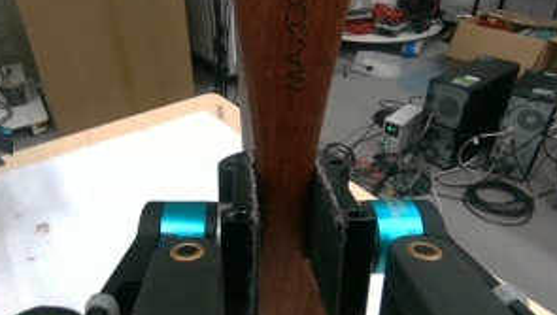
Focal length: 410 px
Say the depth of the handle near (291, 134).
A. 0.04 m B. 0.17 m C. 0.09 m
C. 0.09 m
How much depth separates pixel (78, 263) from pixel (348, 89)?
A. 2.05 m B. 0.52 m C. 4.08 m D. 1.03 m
A. 2.05 m
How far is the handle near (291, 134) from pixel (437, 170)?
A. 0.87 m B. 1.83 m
B. 1.83 m
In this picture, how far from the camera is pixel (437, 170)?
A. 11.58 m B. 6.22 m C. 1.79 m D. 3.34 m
C. 1.79 m
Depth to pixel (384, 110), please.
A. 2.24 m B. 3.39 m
A. 2.24 m
